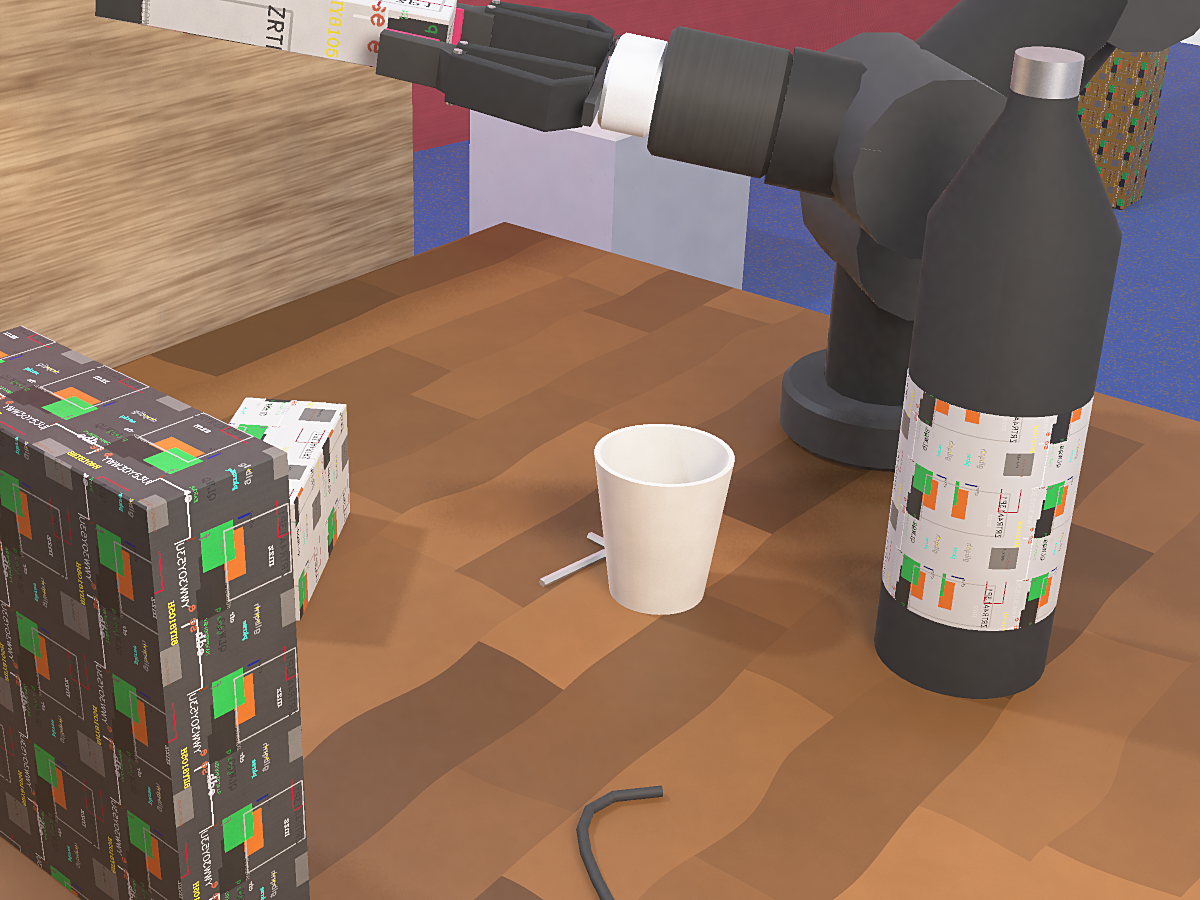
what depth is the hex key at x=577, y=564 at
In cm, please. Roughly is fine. 95 cm
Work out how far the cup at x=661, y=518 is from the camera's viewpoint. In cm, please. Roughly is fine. 88 cm
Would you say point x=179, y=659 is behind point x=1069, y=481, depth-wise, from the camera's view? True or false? false
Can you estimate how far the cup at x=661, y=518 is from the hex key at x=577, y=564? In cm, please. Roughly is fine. 9 cm
